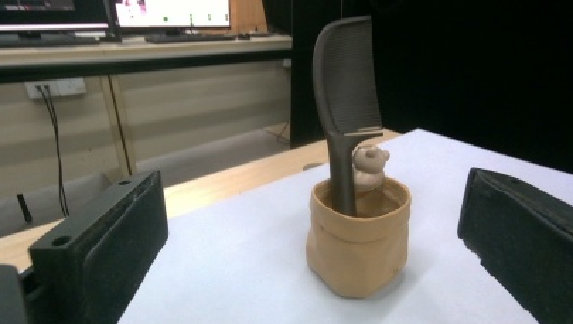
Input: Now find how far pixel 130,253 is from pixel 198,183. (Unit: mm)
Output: 370
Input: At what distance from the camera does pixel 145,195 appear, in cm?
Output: 7.9
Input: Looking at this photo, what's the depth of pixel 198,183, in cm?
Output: 43.1
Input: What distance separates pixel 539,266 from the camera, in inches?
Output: 2.6
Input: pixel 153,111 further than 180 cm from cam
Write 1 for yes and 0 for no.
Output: 0
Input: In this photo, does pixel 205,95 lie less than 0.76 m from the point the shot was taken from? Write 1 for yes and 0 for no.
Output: 0
